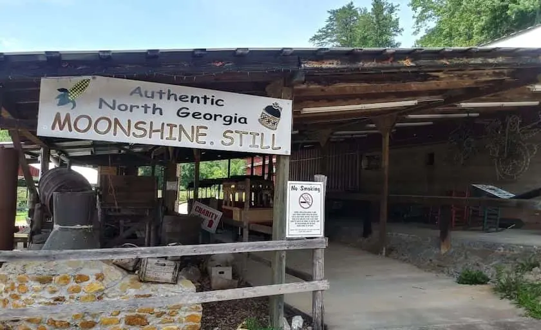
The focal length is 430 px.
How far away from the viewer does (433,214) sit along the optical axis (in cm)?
1150

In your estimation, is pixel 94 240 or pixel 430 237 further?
pixel 430 237

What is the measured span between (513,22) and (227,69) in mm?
19896

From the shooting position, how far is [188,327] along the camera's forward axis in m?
4.81

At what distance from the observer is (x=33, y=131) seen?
24.2 ft

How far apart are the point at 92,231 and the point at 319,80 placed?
12.2 ft

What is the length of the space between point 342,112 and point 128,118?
4278 millimetres

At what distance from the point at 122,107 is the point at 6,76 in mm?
1003

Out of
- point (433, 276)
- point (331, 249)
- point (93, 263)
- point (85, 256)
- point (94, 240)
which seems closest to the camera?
point (85, 256)

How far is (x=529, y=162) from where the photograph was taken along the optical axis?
9.77 m

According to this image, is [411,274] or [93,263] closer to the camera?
[93,263]

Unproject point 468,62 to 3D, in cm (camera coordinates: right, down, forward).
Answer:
(232, -120, 509)

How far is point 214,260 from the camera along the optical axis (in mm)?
6977

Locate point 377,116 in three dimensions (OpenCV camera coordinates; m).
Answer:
(2.17, -0.97, 8.80)

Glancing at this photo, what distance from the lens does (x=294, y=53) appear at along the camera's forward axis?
443cm

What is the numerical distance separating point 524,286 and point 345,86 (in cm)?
385

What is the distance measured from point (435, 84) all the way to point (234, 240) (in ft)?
17.6

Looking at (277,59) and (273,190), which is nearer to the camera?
(277,59)

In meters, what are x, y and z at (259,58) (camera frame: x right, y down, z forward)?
(-0.11, -1.08, 4.41)

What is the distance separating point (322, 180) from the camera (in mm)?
5012

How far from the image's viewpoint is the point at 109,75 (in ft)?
13.5

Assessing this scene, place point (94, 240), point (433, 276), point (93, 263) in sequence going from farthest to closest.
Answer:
1. point (433, 276)
2. point (94, 240)
3. point (93, 263)

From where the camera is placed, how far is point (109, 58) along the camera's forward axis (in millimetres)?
3992
